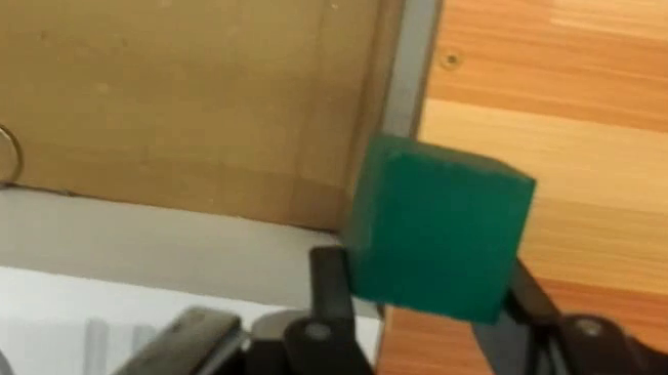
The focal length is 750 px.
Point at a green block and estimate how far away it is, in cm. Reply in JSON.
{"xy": [439, 210], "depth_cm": 14.5}
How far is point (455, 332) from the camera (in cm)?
28.4
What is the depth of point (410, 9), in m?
0.312
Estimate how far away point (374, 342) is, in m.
0.286
